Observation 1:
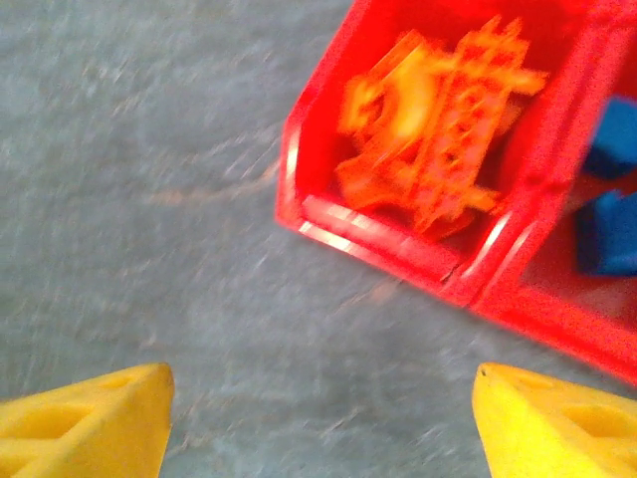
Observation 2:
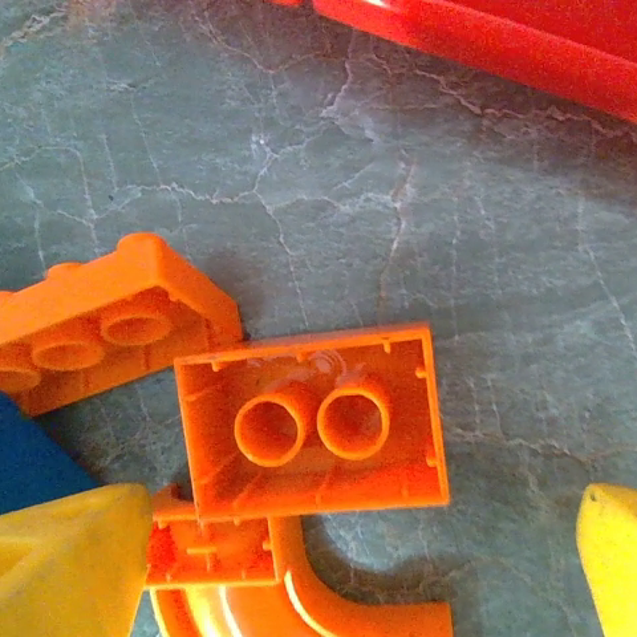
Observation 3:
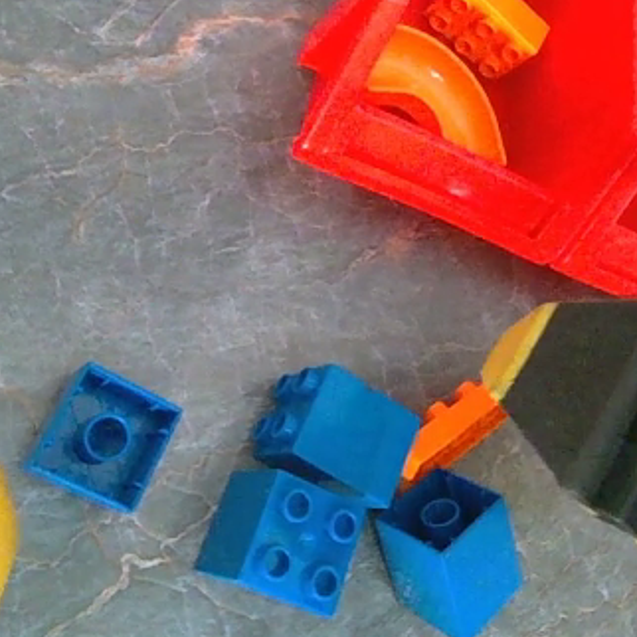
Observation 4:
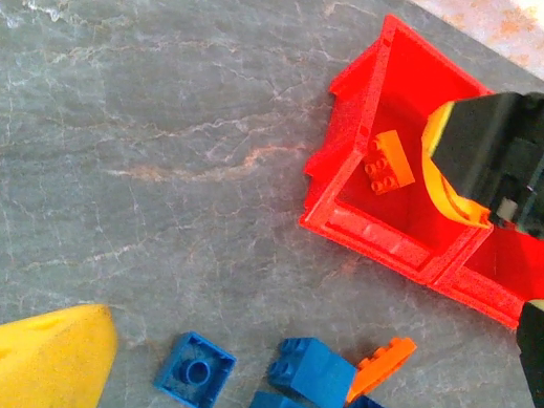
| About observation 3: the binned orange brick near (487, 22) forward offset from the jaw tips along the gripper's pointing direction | 27 centimeters. |
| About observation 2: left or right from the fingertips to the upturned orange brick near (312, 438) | Left. |
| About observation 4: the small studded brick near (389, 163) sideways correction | 6 centimeters to the right. |
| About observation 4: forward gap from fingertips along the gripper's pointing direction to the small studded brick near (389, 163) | 24 centimeters. |
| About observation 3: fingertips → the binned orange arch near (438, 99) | 25 centimeters. |
